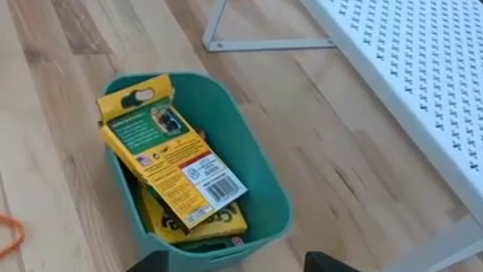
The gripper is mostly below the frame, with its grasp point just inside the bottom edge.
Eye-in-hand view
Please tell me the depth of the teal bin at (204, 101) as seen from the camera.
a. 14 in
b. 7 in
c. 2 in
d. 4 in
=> a
